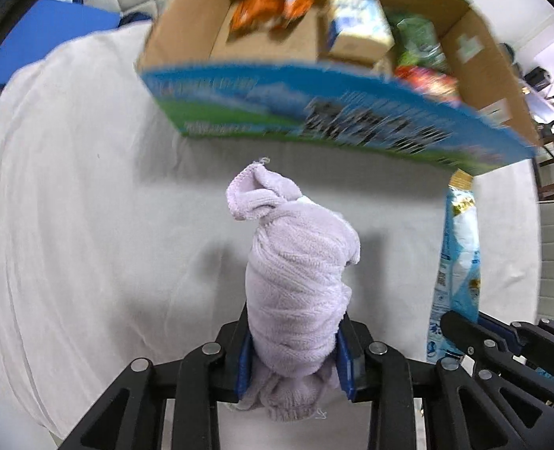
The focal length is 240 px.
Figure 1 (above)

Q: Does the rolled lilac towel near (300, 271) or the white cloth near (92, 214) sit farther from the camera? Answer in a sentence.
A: The white cloth is further away.
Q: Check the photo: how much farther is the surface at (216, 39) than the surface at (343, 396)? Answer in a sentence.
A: It's 30 mm deeper.
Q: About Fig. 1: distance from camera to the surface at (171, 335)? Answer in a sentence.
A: The surface at (171, 335) sits about 167 mm away.
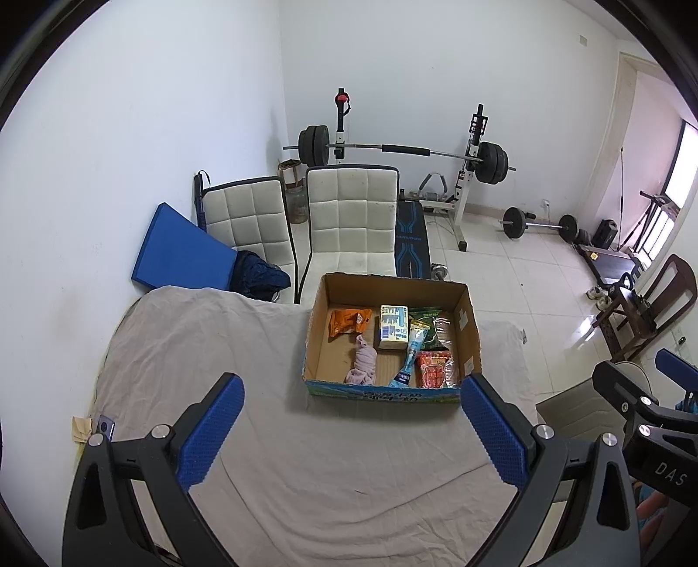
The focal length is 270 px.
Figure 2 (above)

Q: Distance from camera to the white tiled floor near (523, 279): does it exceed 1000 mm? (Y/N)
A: Y.
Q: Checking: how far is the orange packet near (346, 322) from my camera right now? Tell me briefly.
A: Maybe 565 mm.
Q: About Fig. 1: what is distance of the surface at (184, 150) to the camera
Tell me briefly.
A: Approximately 188 mm.
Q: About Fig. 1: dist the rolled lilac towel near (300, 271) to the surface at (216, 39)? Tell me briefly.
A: Somewhere around 251 mm.
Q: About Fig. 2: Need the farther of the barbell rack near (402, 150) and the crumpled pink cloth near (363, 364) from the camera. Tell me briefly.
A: Farther: the barbell rack
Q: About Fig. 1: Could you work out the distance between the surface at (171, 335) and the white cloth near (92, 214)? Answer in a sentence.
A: It comes to 130 mm.
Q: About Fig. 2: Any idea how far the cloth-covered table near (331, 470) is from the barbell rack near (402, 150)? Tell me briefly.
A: approx 1750 mm
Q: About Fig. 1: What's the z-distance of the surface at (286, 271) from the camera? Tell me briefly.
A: Roughly 76 mm.
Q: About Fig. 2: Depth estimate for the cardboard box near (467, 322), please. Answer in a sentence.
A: The depth is 529 mm.
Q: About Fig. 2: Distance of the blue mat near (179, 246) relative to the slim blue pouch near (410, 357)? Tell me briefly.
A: About 803 mm apart.
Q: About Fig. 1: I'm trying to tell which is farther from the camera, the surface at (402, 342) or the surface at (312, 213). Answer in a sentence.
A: I think the surface at (402, 342).
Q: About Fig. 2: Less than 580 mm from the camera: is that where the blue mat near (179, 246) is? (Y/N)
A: N.
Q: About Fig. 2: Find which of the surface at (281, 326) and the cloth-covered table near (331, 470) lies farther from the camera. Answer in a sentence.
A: The surface at (281, 326) is more distant.
